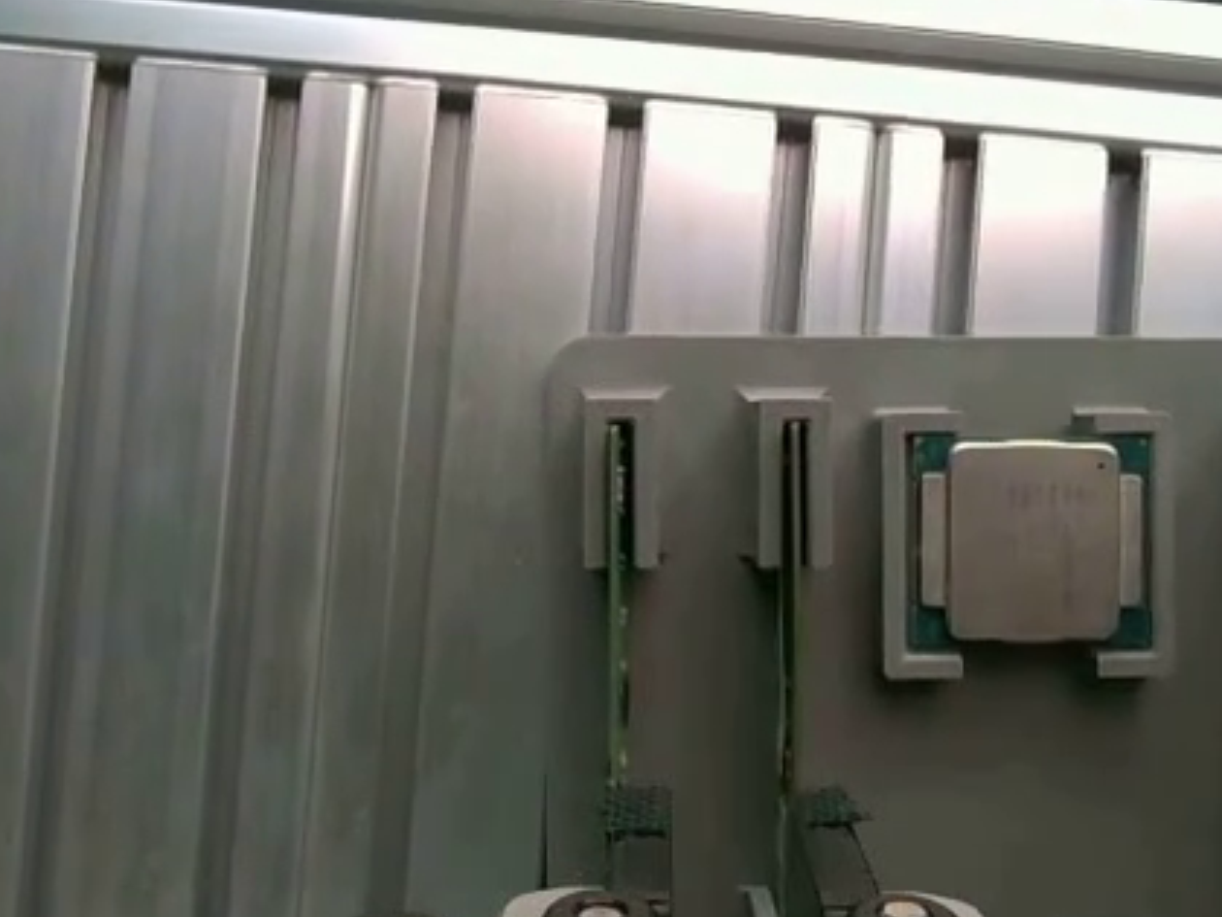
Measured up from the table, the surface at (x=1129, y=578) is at 20 millimetres.
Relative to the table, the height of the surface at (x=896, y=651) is 18 millimetres.
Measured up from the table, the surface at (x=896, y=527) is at 19 millimetres.
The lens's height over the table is 266 millimetres.
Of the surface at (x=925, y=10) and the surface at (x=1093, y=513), the surface at (x=1093, y=513) is higher.
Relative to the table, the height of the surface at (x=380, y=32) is 0 millimetres.
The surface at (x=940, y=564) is 20 millimetres above the table.
